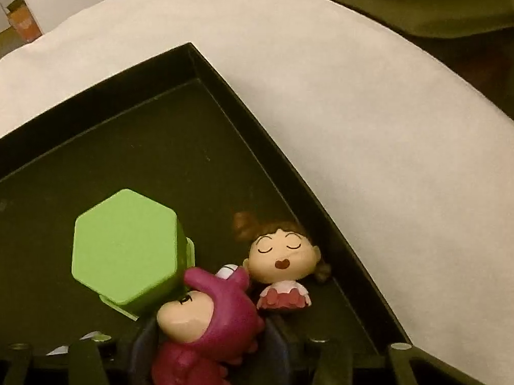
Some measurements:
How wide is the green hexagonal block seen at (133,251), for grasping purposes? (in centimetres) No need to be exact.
5 cm
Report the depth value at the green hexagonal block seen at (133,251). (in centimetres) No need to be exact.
15 cm
